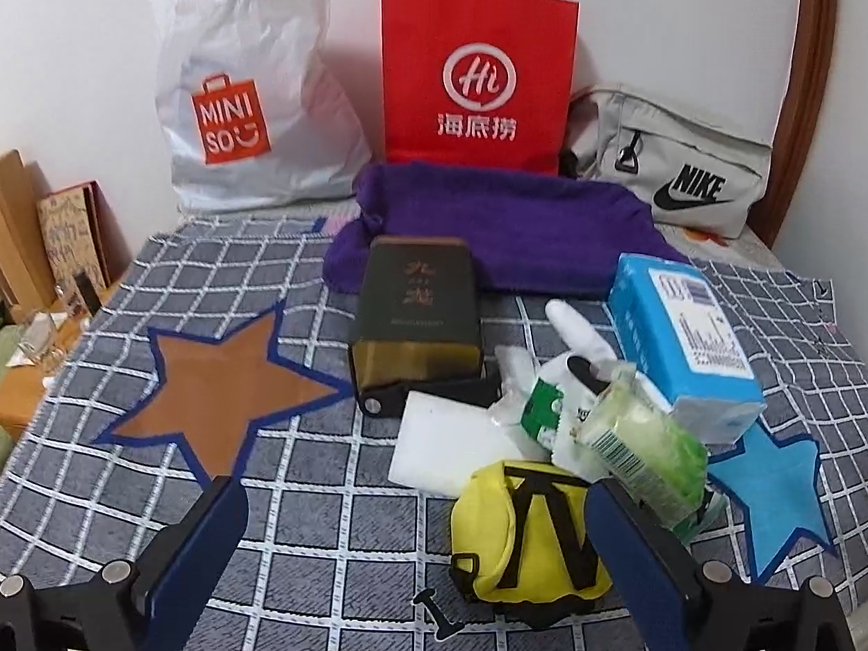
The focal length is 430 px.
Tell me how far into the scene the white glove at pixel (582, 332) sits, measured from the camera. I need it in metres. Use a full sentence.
The distance from the camera to the white glove at pixel (582, 332) is 0.261 metres.
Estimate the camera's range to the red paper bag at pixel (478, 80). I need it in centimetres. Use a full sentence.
Seen from the camera, the red paper bag at pixel (478, 80) lies at a depth of 41.6 centimetres.
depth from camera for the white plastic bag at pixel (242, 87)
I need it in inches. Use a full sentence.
Measured from the camera, the white plastic bag at pixel (242, 87) is 13.4 inches away.
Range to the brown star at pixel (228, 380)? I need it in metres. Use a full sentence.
The camera is separated from the brown star at pixel (228, 380) by 0.295 metres.
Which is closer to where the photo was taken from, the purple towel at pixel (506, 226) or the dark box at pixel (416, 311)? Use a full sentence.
For the purple towel at pixel (506, 226) versus the dark box at pixel (416, 311), closer to the camera is the dark box.
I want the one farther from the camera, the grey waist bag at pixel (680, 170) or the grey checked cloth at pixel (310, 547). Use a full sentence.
Depth comparison of the grey waist bag at pixel (680, 170) and the grey checked cloth at pixel (310, 547): the farther is the grey waist bag.
